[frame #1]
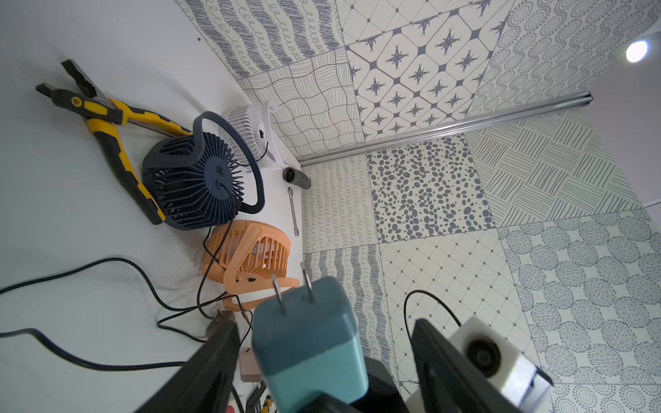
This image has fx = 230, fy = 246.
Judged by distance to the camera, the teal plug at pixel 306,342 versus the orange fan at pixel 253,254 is closer.
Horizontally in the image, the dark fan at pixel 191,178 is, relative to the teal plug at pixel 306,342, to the left.
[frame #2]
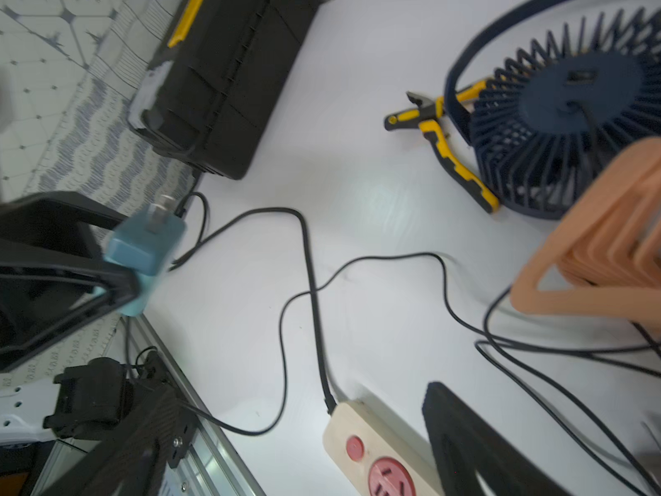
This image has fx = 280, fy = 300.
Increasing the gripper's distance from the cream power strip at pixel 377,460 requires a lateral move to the left.
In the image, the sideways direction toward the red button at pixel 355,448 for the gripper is right.
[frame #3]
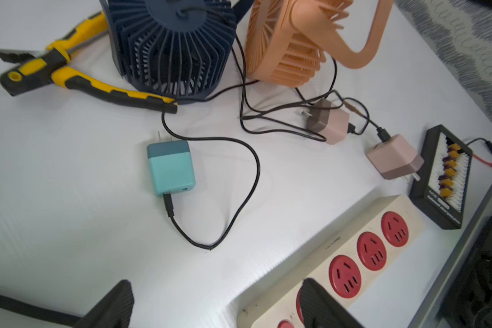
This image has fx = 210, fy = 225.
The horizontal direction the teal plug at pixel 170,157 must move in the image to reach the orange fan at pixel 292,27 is right.
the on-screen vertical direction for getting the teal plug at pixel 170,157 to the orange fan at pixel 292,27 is up
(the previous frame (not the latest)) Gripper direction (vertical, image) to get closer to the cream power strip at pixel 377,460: down.
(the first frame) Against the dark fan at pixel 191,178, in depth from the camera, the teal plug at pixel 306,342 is closer.
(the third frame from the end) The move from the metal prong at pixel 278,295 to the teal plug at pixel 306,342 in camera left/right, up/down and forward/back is 1.3 cm to the right, 1.2 cm down and 1.3 cm back.
